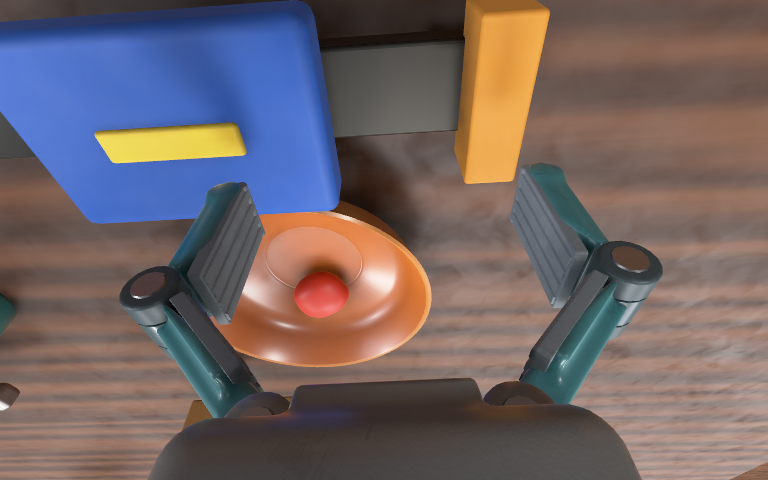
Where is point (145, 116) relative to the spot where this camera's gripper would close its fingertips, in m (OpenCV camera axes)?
(-0.096, -0.034, 0.010)

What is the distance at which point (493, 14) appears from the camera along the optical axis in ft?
0.433

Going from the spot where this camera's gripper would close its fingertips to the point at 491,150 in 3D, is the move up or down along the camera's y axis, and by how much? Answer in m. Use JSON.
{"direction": "up", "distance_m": 0.027}

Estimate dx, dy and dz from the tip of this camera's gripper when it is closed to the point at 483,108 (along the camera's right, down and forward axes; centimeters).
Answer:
(4.3, -4.1, 2.0)

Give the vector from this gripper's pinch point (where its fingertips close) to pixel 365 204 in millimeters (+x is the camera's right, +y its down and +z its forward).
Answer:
(-14, -11, 127)

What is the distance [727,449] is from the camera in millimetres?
652

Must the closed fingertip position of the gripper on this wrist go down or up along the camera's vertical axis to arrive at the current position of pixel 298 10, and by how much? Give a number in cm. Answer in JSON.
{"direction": "up", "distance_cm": 6.6}

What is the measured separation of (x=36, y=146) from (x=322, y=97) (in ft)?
0.405

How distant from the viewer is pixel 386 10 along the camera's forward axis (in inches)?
7.09

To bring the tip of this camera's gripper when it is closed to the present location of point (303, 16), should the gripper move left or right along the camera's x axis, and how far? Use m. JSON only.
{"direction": "left", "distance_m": 0.029}

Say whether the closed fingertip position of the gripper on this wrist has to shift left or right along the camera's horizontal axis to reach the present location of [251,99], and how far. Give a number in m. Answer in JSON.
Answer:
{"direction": "left", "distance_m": 0.052}

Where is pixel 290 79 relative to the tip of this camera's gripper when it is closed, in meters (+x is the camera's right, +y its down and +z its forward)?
(-0.035, -0.045, 0.001)

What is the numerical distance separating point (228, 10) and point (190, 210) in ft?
0.302

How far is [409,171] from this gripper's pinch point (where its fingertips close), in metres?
0.114

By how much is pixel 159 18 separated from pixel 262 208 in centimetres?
8.3

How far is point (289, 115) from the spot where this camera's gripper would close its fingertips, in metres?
0.053

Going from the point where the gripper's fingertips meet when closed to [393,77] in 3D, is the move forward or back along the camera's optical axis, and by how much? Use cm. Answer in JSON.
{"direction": "forward", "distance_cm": 3.8}

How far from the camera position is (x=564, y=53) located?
0.195m

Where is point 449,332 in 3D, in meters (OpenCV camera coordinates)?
(0.068, 0.097, 0.379)

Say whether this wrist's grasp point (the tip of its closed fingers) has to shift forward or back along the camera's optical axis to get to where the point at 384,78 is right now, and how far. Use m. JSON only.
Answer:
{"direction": "forward", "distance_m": 0.038}
